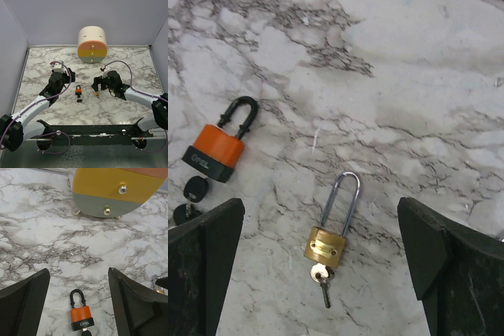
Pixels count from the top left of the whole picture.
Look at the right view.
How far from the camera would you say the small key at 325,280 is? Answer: 225 millimetres
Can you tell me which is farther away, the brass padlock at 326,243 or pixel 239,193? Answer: Pixel 239,193
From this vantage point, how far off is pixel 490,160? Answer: 216 millimetres
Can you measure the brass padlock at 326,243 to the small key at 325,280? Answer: 31 millimetres
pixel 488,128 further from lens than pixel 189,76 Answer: No
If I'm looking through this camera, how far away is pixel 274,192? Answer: 251 millimetres
